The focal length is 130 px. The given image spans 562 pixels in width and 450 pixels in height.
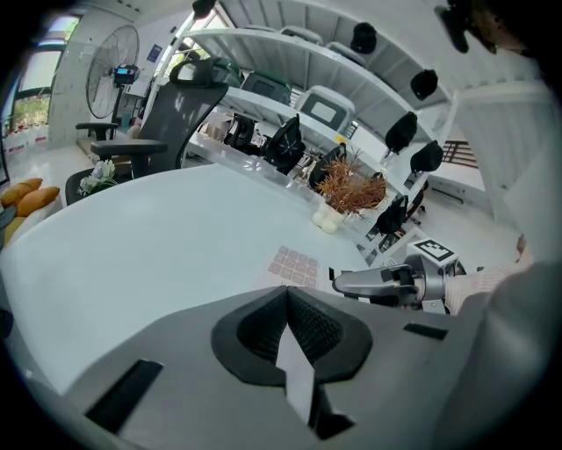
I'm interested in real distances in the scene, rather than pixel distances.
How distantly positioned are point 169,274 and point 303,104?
864 mm

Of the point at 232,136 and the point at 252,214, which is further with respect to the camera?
the point at 232,136

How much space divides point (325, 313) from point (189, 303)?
0.418 feet

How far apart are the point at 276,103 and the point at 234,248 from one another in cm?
70.0

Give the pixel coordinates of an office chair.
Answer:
[184, 105]

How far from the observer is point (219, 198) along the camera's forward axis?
0.292 meters

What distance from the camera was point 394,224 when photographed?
0.660 meters

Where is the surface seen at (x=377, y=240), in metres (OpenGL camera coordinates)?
(0.630, -0.113, -0.781)

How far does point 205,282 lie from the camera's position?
131 millimetres

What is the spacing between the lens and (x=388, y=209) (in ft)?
2.195

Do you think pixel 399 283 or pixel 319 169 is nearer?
pixel 399 283

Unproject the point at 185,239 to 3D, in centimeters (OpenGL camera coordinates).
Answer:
(-13.7, -2.2, -16.1)

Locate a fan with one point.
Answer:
(114, 56)

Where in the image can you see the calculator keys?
[294,264]

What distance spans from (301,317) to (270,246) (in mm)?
160

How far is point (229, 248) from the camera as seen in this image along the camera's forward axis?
190 mm

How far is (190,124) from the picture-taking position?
1.440 ft

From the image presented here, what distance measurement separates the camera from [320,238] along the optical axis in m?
0.373

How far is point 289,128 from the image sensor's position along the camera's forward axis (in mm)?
529

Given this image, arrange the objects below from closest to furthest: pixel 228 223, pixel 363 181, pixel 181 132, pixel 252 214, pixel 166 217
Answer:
pixel 166 217 → pixel 228 223 → pixel 252 214 → pixel 363 181 → pixel 181 132
